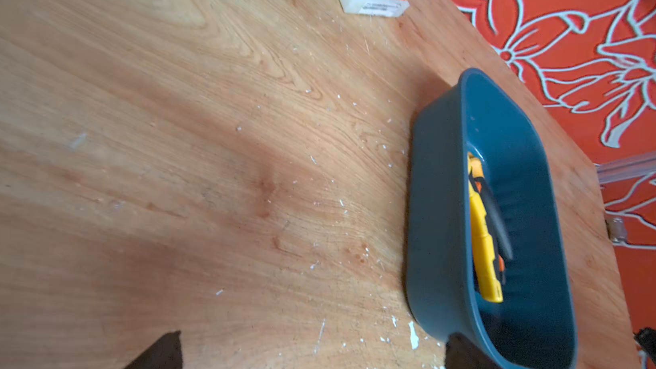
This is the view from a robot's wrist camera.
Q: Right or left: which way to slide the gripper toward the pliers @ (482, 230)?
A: right
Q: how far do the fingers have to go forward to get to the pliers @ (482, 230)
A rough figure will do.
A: about 15 centimeters
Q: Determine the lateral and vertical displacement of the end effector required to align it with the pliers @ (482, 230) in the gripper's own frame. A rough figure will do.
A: right: 16 centimeters / down: 5 centimeters
